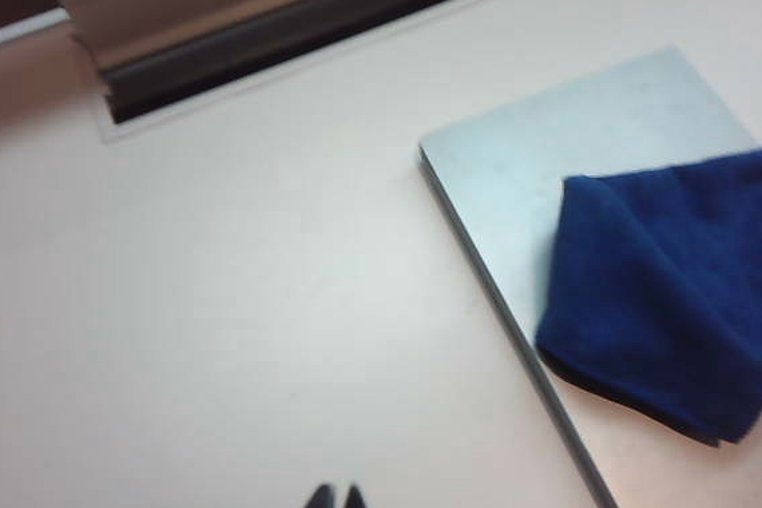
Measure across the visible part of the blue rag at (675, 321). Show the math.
Real span ≈ 17.7 cm
Endpoints: (675, 166), (675, 428)
Span in pixels = 428 - 166 = 262 px
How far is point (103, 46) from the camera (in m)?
0.561
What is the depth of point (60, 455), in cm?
38.7
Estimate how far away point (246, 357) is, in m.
0.412
